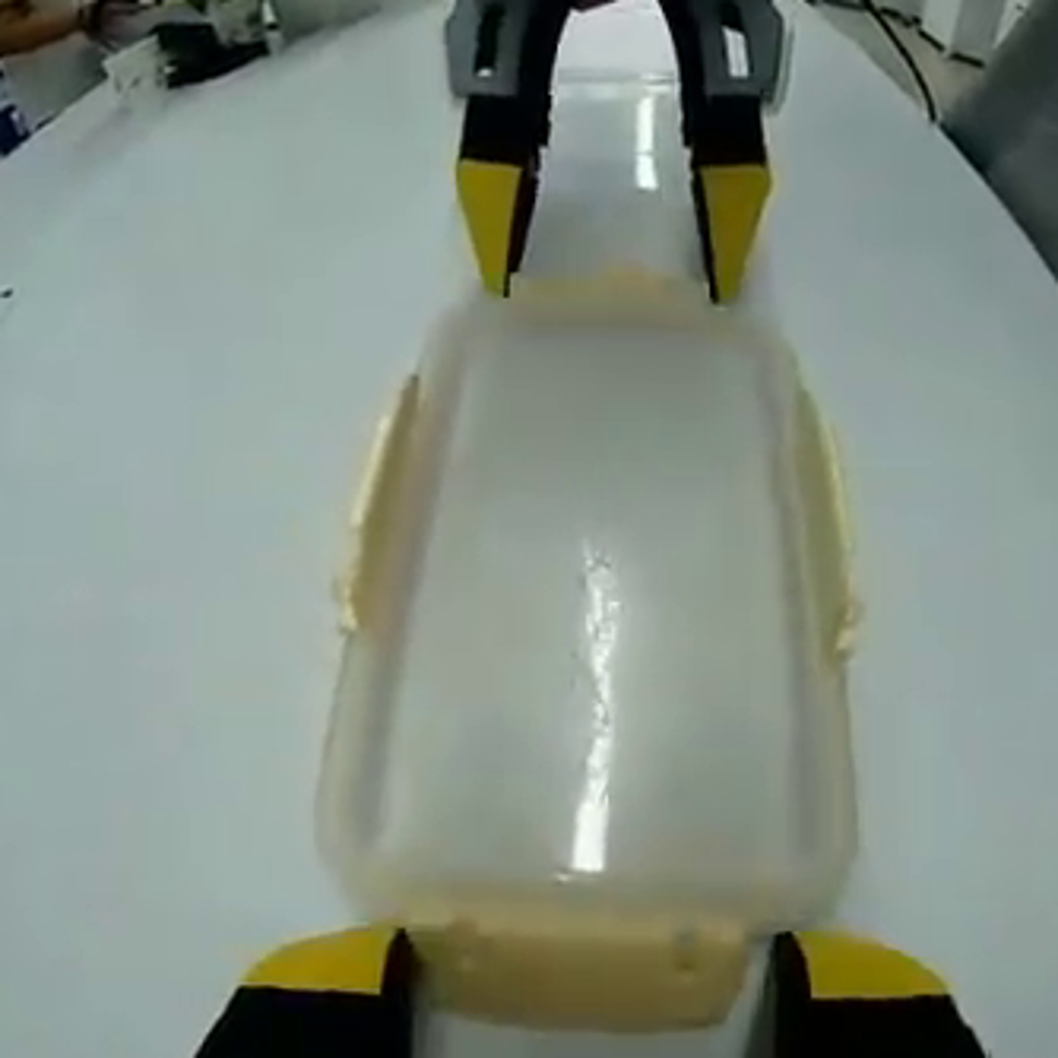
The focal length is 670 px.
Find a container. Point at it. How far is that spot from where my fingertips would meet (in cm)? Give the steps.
Where the fingertips would meet: at (586, 883), depth: about 12.4 cm
Container: at (590, 768), depth: about 13.8 cm
Ahead = object depth - fingertip depth = 13.8 - 12.4 = 1.4 cm
Right of the fingertips: about 0.1 cm
Down from the fingertips: about -2.0 cm
Total distance = sqrt(ahead^2 + right^2 + down^2) = sqrt(1.4^2 + 0.1^2 + (-2.0)^2) = 2.4 cm
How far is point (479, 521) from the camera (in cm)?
16.5
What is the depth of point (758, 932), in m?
0.12
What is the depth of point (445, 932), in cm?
11.2
